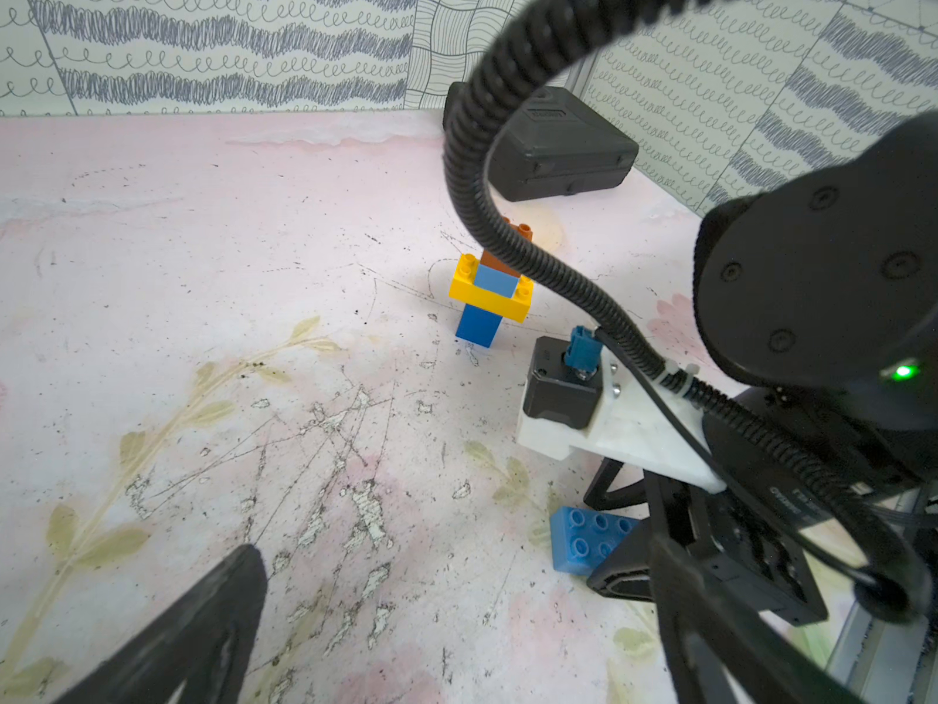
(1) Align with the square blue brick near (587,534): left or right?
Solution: Right
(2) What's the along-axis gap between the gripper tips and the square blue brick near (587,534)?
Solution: 0.104 meters
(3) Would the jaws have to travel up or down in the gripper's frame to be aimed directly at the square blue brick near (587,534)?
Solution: Down
